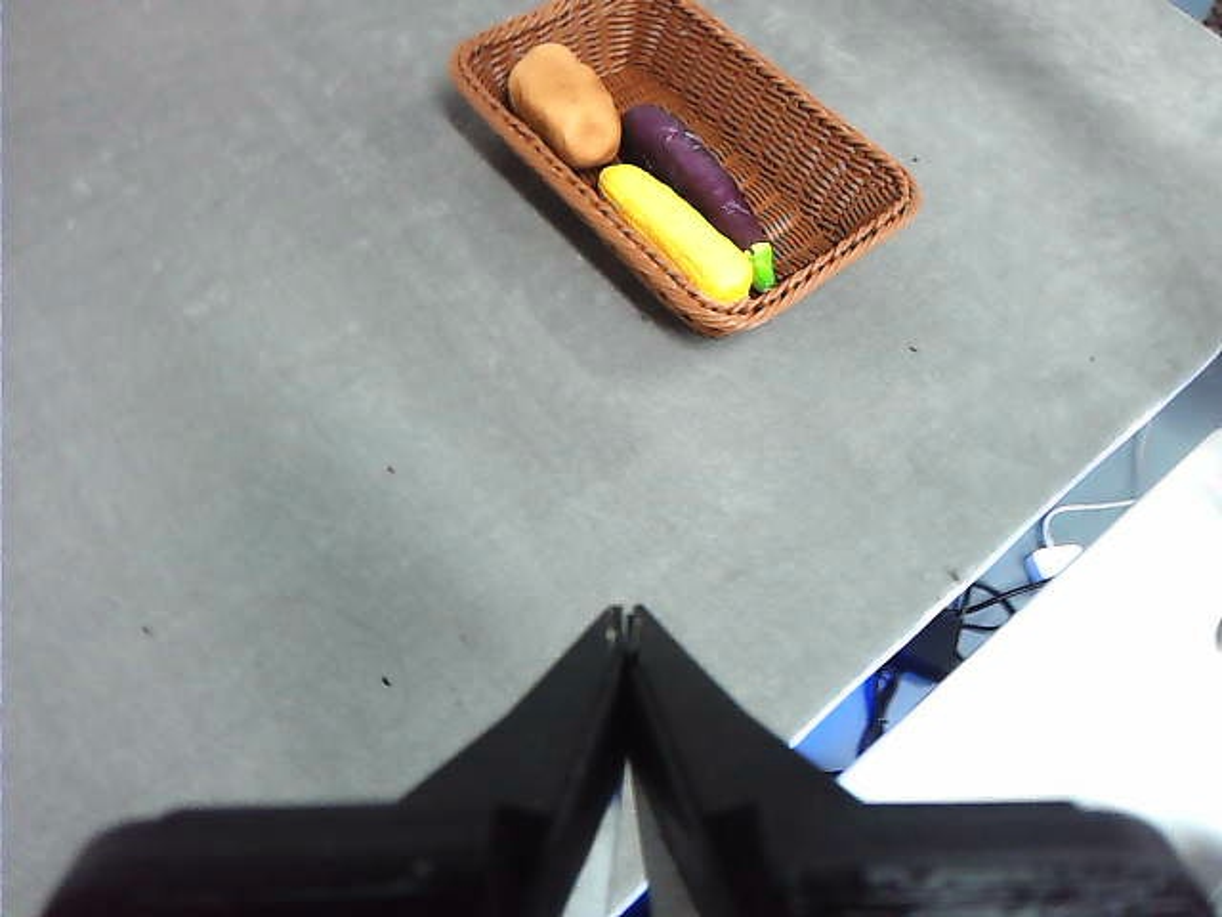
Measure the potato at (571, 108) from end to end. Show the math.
True size ≈ 9.2 cm
Endpoints: (521, 58), (616, 153)
Apparent size = √((616 - 521)² + (153 - 58)²) = 134 px
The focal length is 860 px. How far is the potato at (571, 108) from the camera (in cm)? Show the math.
Depth = focal length × true size / apparent size = 860 × 9.2 / 134 = 59.0 cm
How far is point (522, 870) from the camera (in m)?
0.065
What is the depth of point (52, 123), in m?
0.598
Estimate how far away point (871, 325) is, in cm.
57.4
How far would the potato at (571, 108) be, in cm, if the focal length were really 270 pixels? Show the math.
Depth = focal length × true size / apparent size = 270 × 9.2 / 134 = 18.5 cm
